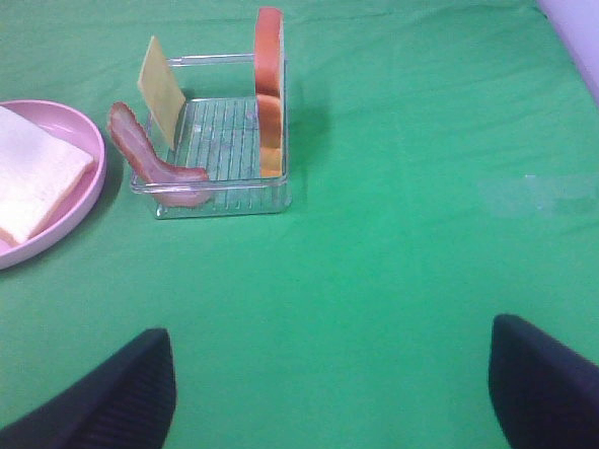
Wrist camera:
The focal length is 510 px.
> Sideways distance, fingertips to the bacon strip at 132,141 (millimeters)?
About 155 mm left.
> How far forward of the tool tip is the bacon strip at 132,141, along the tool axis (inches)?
About 12.9 in along the axis.
